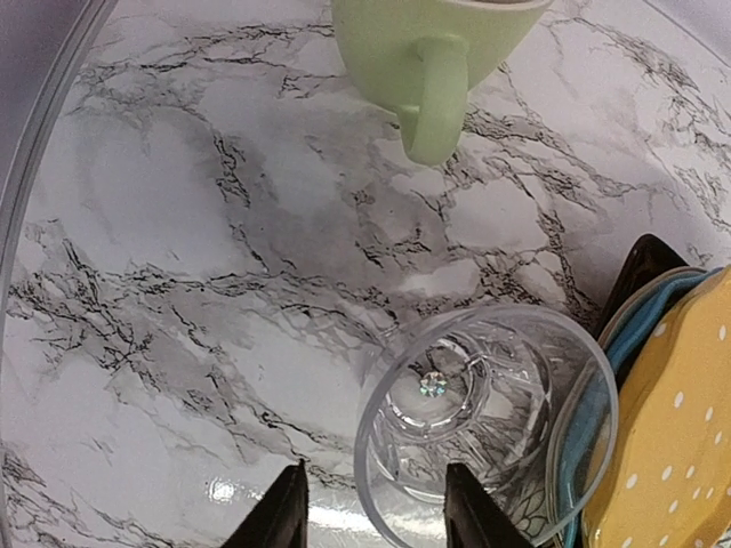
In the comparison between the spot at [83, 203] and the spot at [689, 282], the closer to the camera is the spot at [689, 282].
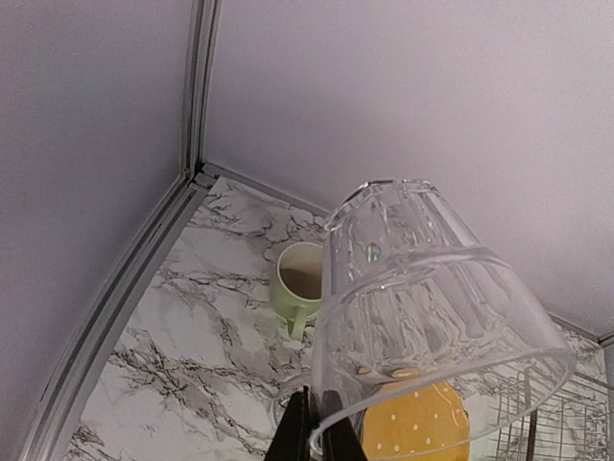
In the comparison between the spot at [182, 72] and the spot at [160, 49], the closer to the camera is the spot at [160, 49].
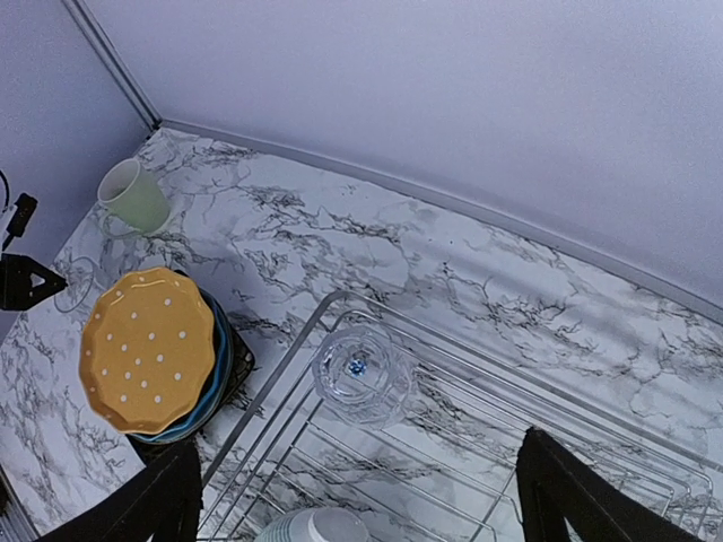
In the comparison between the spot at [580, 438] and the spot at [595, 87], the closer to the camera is the spot at [595, 87].
